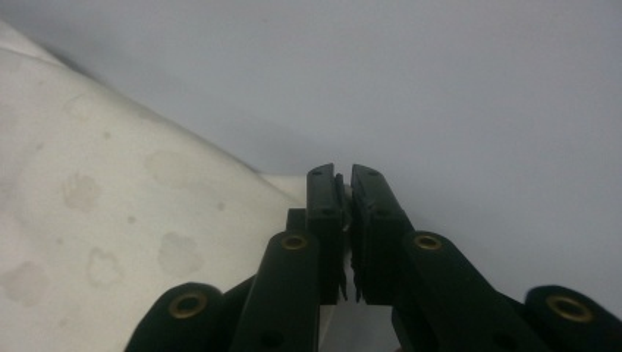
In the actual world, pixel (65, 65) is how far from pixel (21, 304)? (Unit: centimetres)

14.8 centimetres

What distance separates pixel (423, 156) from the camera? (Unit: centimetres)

16.6 centimetres

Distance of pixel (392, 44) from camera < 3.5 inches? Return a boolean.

false

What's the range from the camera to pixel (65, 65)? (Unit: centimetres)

20.4 centimetres

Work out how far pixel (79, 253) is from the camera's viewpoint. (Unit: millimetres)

137 millimetres

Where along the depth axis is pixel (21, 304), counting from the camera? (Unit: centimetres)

13.5 centimetres

